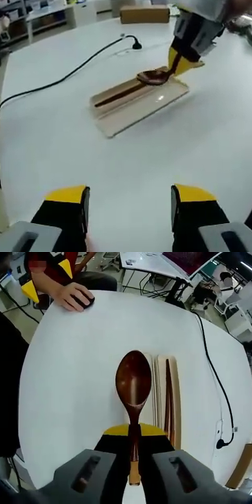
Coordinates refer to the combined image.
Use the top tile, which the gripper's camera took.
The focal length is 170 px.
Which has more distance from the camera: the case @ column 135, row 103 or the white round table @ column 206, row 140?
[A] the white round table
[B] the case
[B]

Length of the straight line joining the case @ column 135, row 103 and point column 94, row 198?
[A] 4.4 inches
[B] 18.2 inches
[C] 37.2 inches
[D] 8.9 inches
[D]

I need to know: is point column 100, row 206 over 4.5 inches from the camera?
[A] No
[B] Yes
[B]

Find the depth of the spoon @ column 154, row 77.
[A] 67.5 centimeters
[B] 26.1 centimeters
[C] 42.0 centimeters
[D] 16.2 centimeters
[B]

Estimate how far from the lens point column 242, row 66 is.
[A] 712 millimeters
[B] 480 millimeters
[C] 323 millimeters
[B]

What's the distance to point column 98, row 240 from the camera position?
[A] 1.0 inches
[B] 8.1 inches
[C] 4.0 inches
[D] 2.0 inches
[B]

